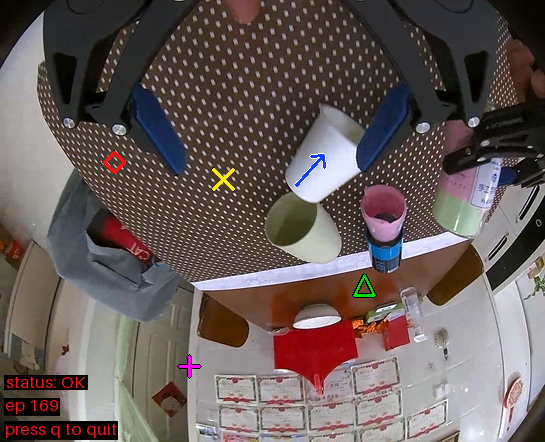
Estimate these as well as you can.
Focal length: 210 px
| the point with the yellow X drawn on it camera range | 25.6 centimeters |
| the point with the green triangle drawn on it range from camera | 56.5 centimeters |
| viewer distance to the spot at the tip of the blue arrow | 17.3 centimeters |
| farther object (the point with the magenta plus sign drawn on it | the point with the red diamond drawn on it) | the point with the magenta plus sign drawn on it |
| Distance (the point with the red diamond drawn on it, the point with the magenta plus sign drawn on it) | 142.3 centimeters |
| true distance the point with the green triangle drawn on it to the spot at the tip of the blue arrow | 50.7 centimeters |
